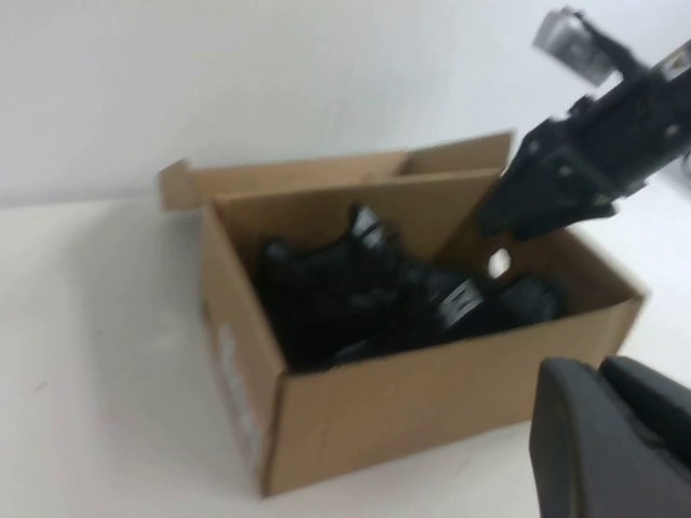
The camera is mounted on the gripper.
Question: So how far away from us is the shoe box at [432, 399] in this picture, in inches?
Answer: 19.6in

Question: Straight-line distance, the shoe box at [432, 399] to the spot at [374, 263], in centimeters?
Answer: 14.2cm

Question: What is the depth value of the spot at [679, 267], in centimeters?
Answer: 84.3cm

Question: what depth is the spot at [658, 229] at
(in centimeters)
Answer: 91.5cm

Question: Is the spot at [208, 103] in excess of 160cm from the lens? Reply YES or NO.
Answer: NO

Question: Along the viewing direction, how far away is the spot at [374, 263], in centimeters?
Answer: 58.3cm

